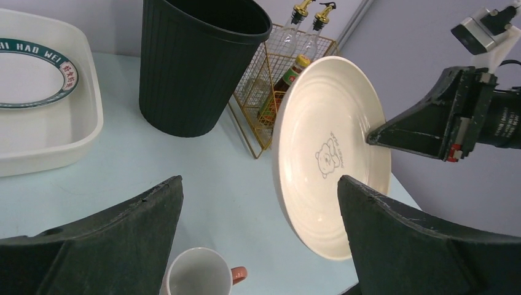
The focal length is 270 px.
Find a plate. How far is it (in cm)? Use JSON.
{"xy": [330, 112], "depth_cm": 28.3}
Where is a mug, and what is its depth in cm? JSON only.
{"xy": [199, 275], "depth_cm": 37.4}
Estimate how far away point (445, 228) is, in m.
0.074
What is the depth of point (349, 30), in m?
0.970
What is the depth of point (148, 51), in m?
0.461
